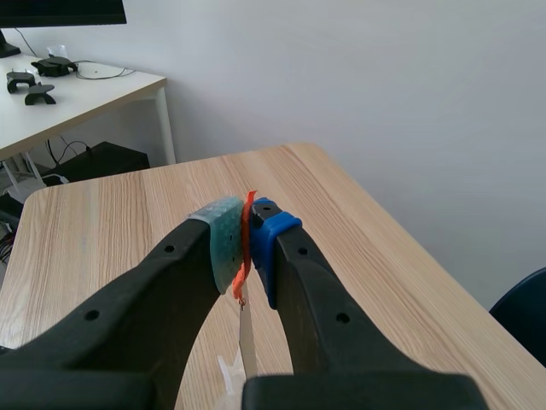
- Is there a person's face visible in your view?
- No
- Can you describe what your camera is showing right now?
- Two dark gripper fingers, with teal and blue material at their tips and an orange-red strip between them, are held over a light wood-grain table, with a white desk and a plain wall behind.
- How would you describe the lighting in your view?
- Soft, even indoor light
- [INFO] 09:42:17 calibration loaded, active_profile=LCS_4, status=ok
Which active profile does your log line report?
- LCS_4
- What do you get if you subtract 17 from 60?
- 43
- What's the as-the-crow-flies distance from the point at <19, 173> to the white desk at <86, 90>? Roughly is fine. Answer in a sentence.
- In the real scene, the point at <19, 173> and the white desk at <86, 90> are separated by 34 cm, point to point.
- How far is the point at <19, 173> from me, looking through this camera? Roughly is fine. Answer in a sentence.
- From where the picture was taken, the point at <19, 173> is about 103 cm away.
